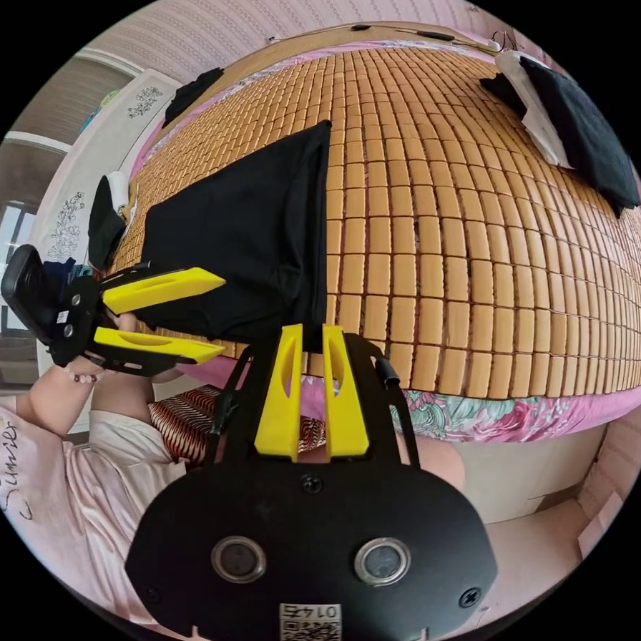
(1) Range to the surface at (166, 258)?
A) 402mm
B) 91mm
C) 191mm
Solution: A
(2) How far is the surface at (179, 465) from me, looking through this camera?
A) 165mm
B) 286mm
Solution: B
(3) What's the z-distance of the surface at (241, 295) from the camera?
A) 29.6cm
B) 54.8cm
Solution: A
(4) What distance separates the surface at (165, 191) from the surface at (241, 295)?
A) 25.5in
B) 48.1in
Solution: A
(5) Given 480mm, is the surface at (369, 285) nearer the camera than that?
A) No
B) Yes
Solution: B
